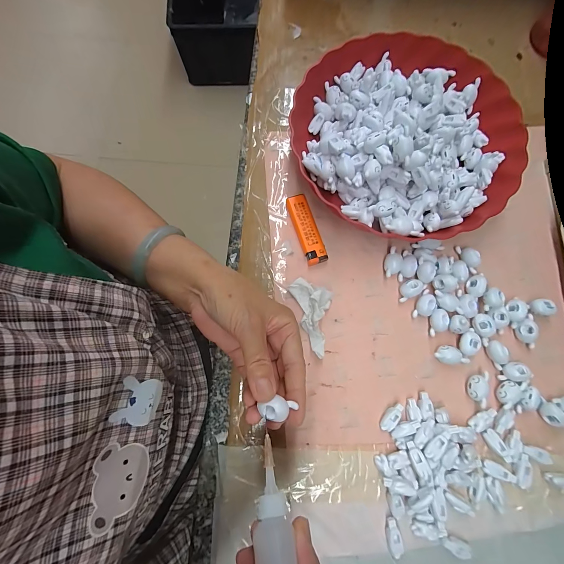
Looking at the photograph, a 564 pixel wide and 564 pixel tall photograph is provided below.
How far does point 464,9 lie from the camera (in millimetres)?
401

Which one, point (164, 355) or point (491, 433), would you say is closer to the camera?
point (164, 355)

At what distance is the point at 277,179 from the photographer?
1.092ft

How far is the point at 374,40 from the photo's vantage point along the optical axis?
0.324 m

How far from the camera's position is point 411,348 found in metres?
0.292

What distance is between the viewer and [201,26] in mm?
1035

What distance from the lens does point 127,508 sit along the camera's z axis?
191mm

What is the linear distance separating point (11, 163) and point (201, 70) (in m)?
1.317

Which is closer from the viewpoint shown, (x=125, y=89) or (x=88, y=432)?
(x=88, y=432)

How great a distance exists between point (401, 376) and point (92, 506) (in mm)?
268

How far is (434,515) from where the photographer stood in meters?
0.246

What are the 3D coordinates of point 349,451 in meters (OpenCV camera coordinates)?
(0.065, 0.163, 0.268)

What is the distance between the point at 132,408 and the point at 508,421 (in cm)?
33.5

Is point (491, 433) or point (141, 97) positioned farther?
point (141, 97)

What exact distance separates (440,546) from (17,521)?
32.0cm

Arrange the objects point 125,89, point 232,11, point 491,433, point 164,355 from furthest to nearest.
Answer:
point 125,89 → point 232,11 → point 491,433 → point 164,355

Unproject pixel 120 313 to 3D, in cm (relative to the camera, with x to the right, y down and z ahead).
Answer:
(-11.4, 2.2, 19.8)

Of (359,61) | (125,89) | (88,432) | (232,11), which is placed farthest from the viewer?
(125,89)

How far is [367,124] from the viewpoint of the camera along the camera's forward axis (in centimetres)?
29.3

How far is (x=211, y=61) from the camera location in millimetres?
1179

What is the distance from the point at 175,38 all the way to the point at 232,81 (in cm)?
25.9

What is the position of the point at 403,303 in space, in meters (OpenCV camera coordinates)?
(0.131, 0.023, 0.300)

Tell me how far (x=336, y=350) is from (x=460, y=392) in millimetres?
133
